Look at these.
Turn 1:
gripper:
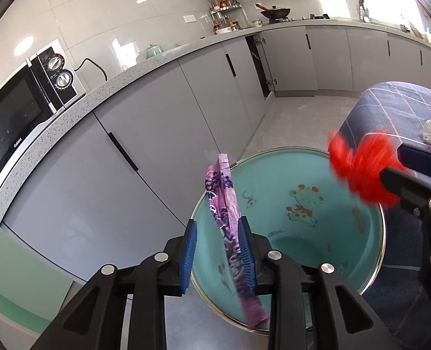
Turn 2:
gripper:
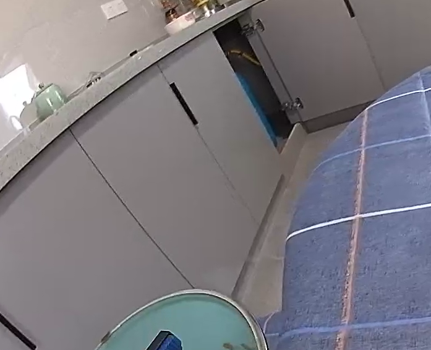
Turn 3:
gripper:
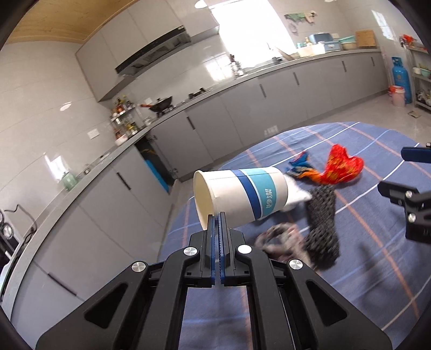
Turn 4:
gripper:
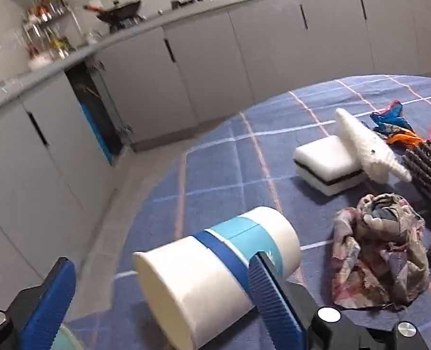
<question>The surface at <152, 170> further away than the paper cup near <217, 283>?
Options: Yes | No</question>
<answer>Yes</answer>
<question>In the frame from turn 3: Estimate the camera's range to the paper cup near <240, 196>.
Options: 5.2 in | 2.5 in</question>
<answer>5.2 in</answer>
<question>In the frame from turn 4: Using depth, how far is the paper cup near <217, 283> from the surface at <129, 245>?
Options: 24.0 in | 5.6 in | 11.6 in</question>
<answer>5.6 in</answer>
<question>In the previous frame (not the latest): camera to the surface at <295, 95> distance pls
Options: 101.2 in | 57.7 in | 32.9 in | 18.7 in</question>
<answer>57.7 in</answer>
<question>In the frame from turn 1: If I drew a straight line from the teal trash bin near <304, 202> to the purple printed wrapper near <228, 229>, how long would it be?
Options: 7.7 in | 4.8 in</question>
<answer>7.7 in</answer>
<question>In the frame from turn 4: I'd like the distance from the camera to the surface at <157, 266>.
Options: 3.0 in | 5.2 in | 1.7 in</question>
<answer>5.2 in</answer>
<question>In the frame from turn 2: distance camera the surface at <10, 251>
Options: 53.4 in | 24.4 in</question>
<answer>24.4 in</answer>
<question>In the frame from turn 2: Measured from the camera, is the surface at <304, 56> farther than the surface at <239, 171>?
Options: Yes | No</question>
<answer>Yes</answer>
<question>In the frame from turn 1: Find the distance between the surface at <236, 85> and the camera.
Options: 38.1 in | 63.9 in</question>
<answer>38.1 in</answer>
